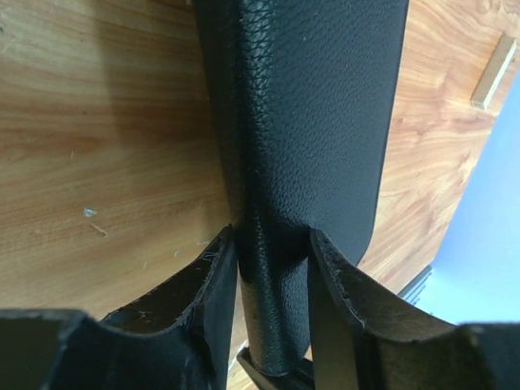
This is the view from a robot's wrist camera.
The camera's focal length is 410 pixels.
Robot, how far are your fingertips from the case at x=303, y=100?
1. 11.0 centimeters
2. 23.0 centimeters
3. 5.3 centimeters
3.
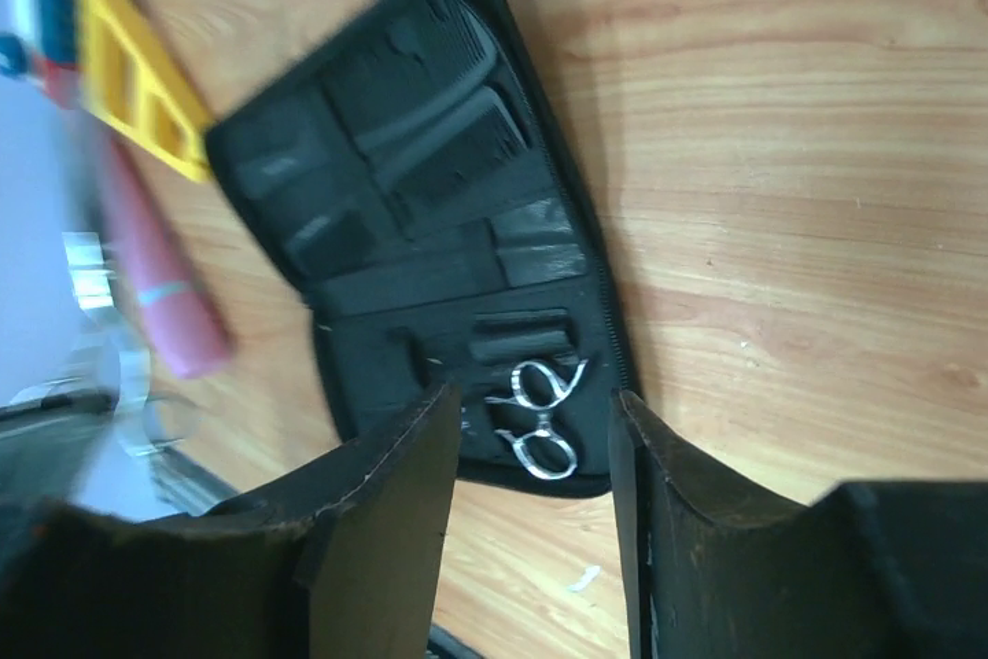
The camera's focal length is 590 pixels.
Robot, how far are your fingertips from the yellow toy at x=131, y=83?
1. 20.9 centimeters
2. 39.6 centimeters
2.
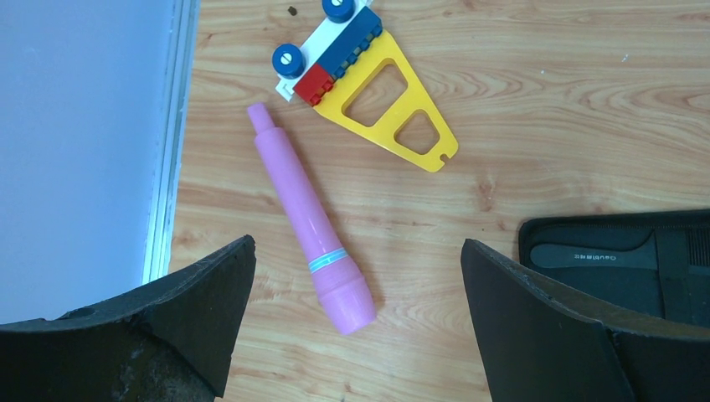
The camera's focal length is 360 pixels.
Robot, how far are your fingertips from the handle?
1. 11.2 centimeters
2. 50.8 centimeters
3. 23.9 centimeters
3.
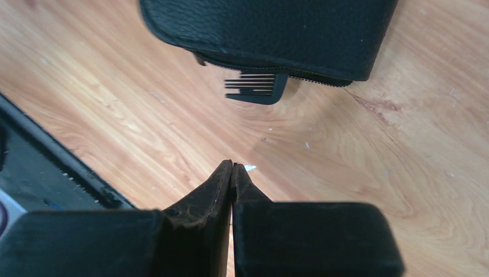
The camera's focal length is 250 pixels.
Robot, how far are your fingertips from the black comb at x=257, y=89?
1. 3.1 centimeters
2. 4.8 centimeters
2.
